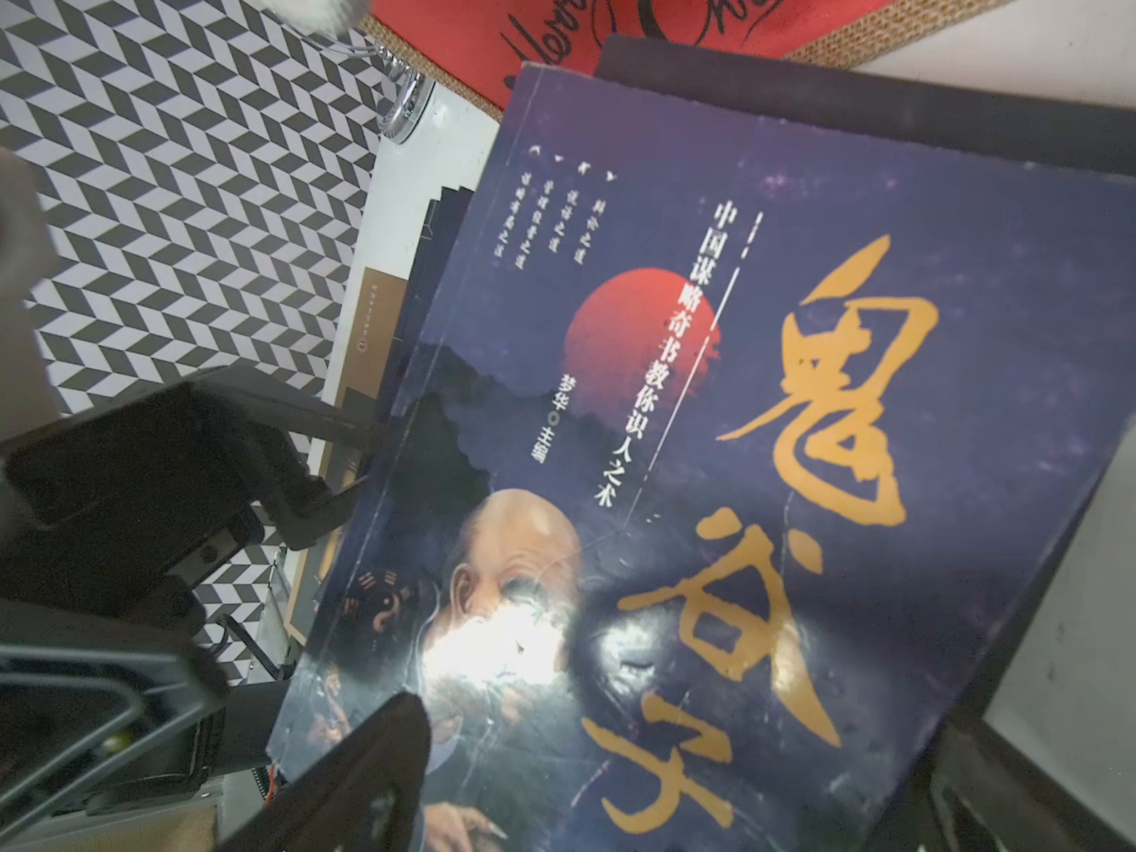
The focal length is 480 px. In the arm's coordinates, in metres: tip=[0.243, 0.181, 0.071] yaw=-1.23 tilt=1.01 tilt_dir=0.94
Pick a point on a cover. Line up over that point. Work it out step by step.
Cover: at (762, 443)
Spot straight below the gripper: (620, 709)
Error right in the image: about 0.032 m
Error up in the image: about 0.046 m
Image right, in the arm's axes = (cos(yaw), sin(yaw)) = (cos(-1.23), sin(-1.23)) = (0.334, -0.942)
Image up, in the arm's axes = (-sin(yaw), cos(yaw)) = (0.942, 0.334)
Move = error right * image right + error up * image up = 0.032 * (0.334, -0.942) + 0.046 * (0.942, 0.334) = (0.054, -0.015) m
Goal = tip + move = (0.243, 0.181) + (0.054, -0.015) = (0.297, 0.166) m
Length of the move = sqrt(0.054^2 + (-0.015)^2) = 0.056 m
Already lined up (within 0.02 m)? 0.056 >= 0.02, so no
